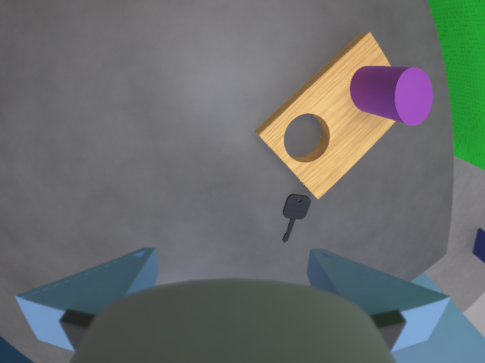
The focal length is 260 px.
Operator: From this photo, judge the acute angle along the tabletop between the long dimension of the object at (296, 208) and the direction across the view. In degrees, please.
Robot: 77 degrees
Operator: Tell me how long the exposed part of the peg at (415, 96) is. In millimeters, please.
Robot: 63 mm
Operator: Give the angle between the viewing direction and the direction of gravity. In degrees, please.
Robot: 25 degrees
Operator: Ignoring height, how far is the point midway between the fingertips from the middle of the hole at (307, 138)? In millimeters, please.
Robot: 89 mm
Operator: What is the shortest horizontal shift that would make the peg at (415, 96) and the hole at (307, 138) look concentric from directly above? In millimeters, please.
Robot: 81 mm
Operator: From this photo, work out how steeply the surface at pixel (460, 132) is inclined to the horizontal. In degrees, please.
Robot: 90 degrees
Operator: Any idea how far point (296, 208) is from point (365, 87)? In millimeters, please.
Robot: 143 mm
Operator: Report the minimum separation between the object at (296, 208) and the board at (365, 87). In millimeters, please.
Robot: 5 mm
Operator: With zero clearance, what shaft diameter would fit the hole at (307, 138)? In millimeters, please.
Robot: 46 mm
